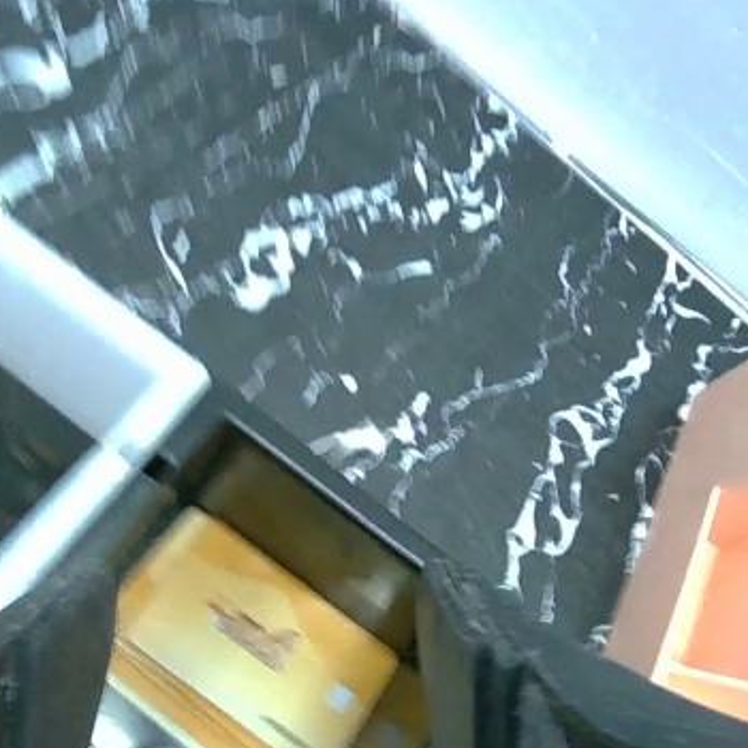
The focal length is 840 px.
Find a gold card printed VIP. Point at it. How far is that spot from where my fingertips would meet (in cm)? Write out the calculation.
Where the fingertips would meet: pixel (265, 575), depth ≈ 14.9 cm
Gold card printed VIP: pixel (212, 610), depth ≈ 29.2 cm
Ahead = object depth - fingertip depth = 29.2 - 14.9 = 14.3 cm
Right of the fingertips ≈ -2.6 cm
Down from the fingertips ≈ 2.8 cm
Total distance = √(ahead² + right² + down²) = √(14.3² + (-2.6)² + 2.8²) = 14.8 cm
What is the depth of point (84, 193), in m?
0.346
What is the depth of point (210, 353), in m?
0.339
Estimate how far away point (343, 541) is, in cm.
26.5
